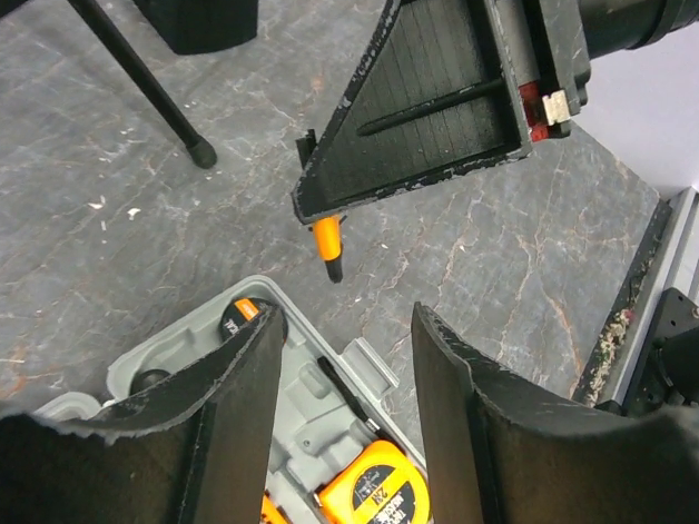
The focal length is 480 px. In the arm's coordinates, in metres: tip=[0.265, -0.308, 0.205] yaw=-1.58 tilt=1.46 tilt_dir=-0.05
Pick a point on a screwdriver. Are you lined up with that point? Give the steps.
Screwdriver: at (324, 228)
Going straight down, the gripper lands at: (255, 447)
Gap right in the picture ~ -0.004 m
Gap up in the picture ~ 0.045 m
Picture right, in the arm's axes = (cos(yaw), sin(yaw)) = (cos(-1.58), sin(-1.58)) = (-0.009, -1.000)
Picture up, in the arm's axes = (-sin(yaw), cos(yaw)) = (1.000, -0.009)
Move = gap right * picture right + gap up * picture up = -0.004 * (-0.009, -1.000) + 0.045 * (1.000, -0.009) = (0.045, 0.004) m
Goal = tip + move = (0.265, -0.308) + (0.045, 0.004) = (0.310, -0.304) m
Distance to move = sqrt(0.045**2 + 0.004**2) = 0.045 m
Lined up (within 0.02 m)? 0.045 >= 0.02, so no
